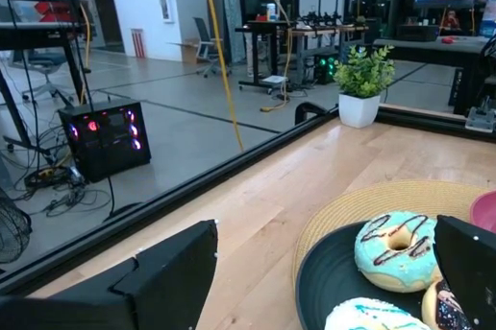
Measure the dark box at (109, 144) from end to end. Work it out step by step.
Real size ≈ 52.5 cm
Edges: (97, 103), (118, 171)
Size in the image = √((118 - 97)² + (171 - 103)²) = 71 px
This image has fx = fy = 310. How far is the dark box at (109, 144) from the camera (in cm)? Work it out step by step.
Distance from the camera = focal length × real size / size in the image = 310 × 52.5 / 71 = 229.2 cm
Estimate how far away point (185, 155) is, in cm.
266.3
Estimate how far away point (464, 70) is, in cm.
100.0
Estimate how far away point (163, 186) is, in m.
2.196
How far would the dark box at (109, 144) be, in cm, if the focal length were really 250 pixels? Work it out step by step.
Distance from the camera = focal length × real size / size in the image = 250 × 52.5 / 71 = 184.9 cm
